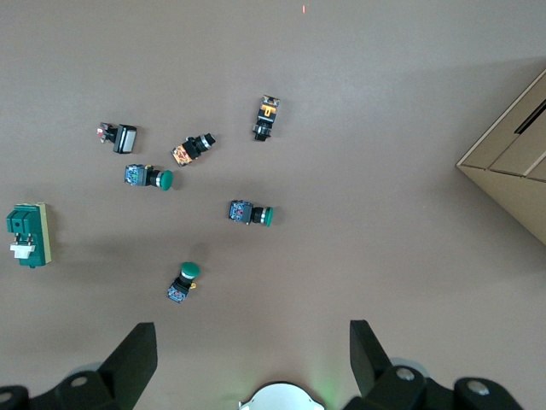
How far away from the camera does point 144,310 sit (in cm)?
68.7

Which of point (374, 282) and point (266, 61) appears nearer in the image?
point (266, 61)

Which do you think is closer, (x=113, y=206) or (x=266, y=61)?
(x=266, y=61)

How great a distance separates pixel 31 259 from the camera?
625mm

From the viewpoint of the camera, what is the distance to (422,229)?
635 mm

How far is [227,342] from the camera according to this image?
700 mm

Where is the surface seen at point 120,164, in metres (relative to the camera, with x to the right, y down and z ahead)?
(-0.290, -0.079, 0.617)

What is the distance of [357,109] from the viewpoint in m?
0.587

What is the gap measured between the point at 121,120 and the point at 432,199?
0.596m

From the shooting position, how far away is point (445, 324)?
680 millimetres

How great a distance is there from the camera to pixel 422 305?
672 mm

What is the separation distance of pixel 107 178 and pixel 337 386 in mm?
646

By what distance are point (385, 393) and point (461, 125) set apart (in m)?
0.613

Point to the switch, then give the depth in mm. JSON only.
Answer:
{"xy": [27, 235], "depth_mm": 609}

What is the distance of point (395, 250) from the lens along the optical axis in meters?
0.646

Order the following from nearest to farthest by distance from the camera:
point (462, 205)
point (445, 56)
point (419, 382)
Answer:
point (419, 382) → point (445, 56) → point (462, 205)

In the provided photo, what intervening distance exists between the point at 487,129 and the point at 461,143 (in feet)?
0.168

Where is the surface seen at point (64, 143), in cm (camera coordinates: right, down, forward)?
(-39.3, -11.6, 61.0)
